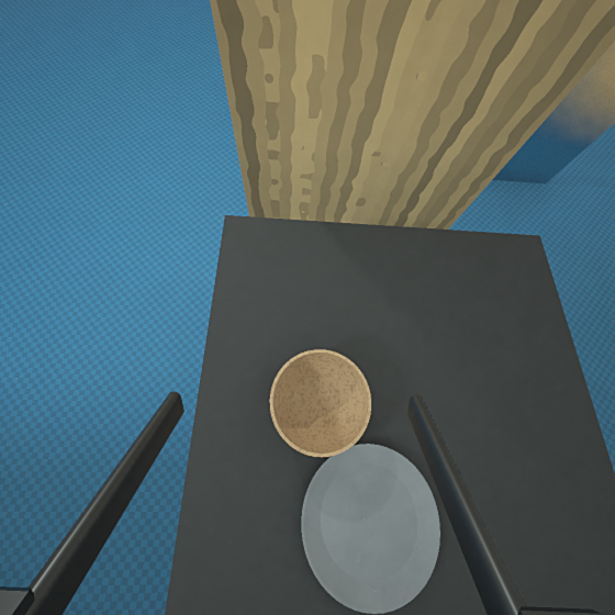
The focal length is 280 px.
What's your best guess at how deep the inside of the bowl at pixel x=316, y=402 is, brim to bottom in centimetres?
4.9

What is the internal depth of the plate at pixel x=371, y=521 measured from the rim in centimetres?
0.9

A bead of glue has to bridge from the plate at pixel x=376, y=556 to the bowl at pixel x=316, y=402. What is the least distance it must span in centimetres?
1.8

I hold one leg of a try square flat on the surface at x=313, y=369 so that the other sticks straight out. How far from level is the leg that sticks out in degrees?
38

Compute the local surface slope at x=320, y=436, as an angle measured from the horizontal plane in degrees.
52

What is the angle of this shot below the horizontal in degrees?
69

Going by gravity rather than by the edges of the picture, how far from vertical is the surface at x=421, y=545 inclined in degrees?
69

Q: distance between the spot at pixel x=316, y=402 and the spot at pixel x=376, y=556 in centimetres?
18.3

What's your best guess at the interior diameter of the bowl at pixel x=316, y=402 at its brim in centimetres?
11.4

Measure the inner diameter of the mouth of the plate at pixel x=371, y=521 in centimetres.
16.2

